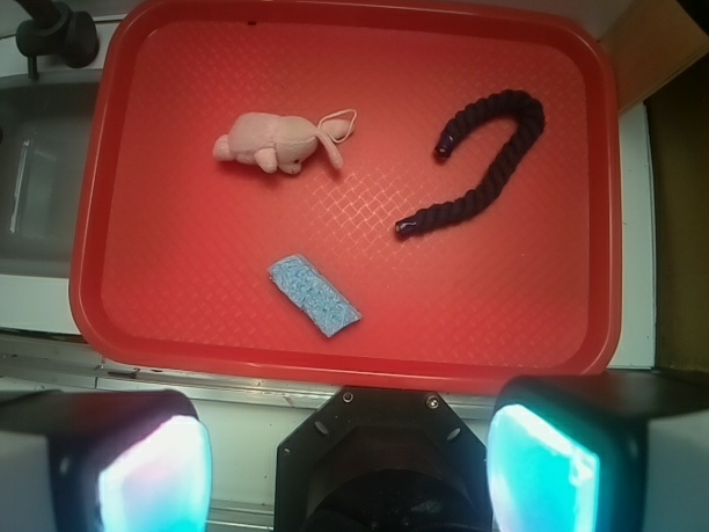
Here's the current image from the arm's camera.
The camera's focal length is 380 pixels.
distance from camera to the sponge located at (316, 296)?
Roughly 27.6 centimeters.
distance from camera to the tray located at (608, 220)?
Roughly 28.9 centimeters.
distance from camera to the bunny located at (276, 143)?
Roughly 26.7 centimeters.
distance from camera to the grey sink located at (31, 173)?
Roughly 30.6 centimeters.
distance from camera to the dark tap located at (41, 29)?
Roughly 28.4 centimeters.
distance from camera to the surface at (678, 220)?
Roughly 28.5 centimeters.
